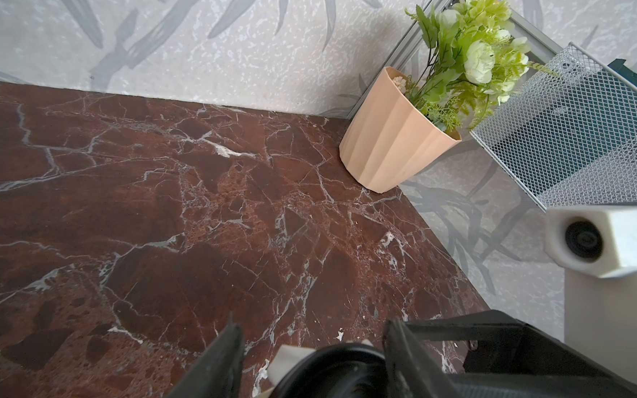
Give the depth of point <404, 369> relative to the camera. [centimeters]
7.3 cm

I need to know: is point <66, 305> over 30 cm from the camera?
no

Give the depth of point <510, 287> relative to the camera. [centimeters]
58.8 cm

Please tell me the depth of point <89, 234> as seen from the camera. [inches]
8.7 in

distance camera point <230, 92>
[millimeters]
458 mm

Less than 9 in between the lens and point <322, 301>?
no

